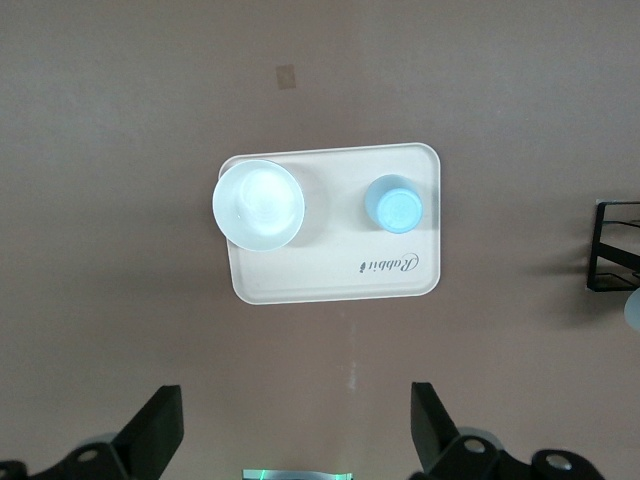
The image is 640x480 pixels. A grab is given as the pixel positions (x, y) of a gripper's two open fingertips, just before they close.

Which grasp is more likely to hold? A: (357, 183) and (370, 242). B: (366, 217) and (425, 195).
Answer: B

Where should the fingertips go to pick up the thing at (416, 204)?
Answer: [[372, 228], [417, 182]]

